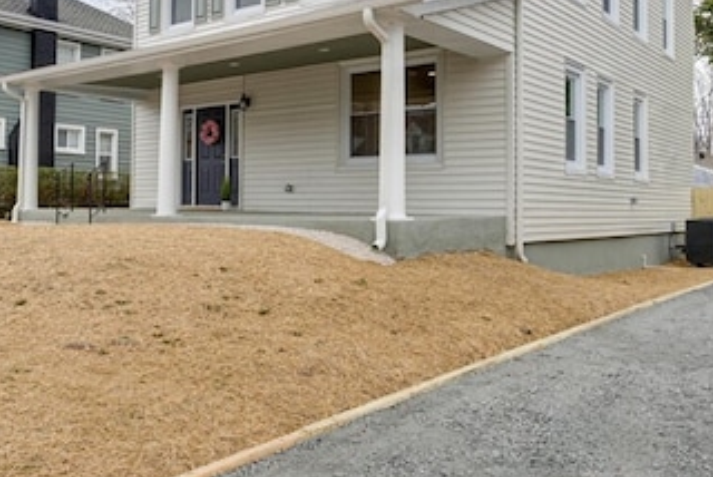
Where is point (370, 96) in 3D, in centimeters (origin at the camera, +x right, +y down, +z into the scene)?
(19, -213, 1093)

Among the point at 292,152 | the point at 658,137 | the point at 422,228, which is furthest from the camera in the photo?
the point at 658,137

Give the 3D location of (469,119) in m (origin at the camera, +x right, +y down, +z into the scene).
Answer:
(1.50, -1.65, 10.17)

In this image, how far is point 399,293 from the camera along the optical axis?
21.9 feet

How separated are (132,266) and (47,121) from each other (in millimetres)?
14819

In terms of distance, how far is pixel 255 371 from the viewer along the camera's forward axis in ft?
15.4

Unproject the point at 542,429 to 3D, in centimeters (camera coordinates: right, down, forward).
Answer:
(101, 104, 446)

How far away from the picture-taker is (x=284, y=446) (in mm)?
3954

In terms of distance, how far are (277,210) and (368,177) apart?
1.78m

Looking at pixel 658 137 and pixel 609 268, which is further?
pixel 658 137

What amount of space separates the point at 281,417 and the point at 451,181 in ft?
21.6

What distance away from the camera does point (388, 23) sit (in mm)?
7962

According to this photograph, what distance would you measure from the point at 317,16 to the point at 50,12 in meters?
15.6

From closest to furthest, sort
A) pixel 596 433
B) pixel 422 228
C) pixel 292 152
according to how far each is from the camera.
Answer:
1. pixel 596 433
2. pixel 422 228
3. pixel 292 152

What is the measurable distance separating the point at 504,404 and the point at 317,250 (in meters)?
2.88

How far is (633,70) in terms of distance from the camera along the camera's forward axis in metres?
14.1

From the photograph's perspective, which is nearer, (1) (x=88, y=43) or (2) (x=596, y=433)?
(2) (x=596, y=433)

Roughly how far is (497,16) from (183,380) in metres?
7.02

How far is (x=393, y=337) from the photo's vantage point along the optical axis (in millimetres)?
5824

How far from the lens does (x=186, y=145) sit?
1313cm

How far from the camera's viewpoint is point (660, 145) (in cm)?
1558

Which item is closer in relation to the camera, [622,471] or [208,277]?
[622,471]

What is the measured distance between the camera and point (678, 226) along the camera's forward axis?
1661cm
